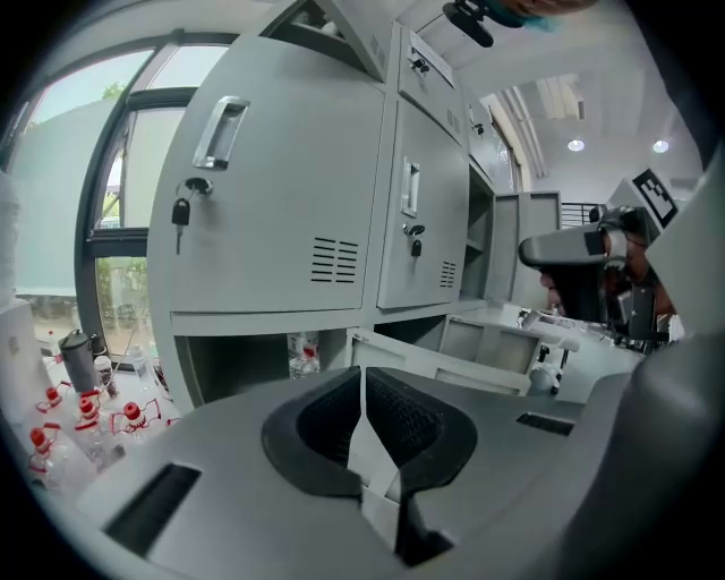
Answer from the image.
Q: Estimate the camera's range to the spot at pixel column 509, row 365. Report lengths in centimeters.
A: I'd estimate 34.1 centimeters.
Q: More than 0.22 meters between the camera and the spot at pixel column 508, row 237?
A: yes
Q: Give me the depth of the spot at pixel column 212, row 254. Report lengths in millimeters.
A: 153 millimeters.
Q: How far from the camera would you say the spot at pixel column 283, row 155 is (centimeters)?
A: Its depth is about 17.3 centimeters.
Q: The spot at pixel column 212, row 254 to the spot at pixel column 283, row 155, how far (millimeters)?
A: My estimate is 148 millimeters.
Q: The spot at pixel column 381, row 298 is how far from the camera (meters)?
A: I'd say 0.291 meters.
